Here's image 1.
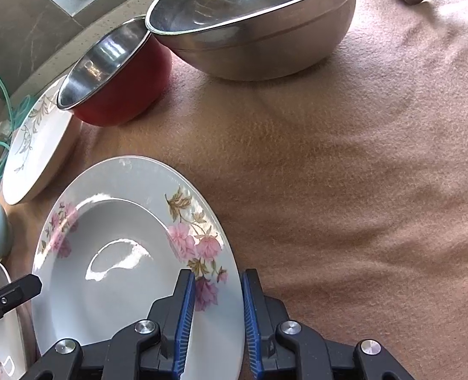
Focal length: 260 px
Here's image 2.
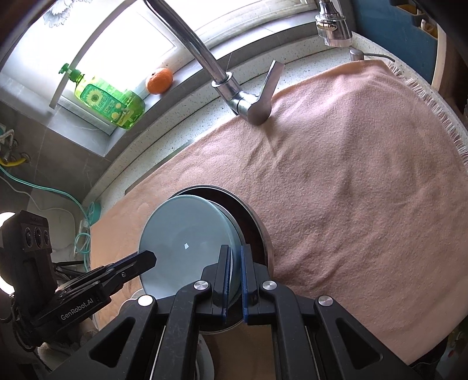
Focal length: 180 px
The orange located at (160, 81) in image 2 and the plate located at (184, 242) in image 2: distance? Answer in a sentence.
The orange located at (160, 81) in image 2 and the plate located at (184, 242) in image 2 sit about 38.4cm from each other.
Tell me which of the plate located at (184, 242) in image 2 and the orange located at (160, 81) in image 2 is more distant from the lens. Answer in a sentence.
Of the plate located at (184, 242) in image 2 and the orange located at (160, 81) in image 2, the one sitting further away is the orange.
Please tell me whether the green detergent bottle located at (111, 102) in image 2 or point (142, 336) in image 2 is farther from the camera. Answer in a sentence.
Comparing the green detergent bottle located at (111, 102) in image 2 with point (142, 336) in image 2, the object at greater depth is the green detergent bottle located at (111, 102) in image 2.
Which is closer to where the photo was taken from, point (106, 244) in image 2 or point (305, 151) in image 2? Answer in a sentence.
Of point (106, 244) in image 2 and point (305, 151) in image 2, the one in front from the camera's view is point (305, 151) in image 2.
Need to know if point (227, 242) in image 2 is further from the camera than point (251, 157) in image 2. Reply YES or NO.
NO.
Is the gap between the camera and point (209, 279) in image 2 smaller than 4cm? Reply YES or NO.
NO.
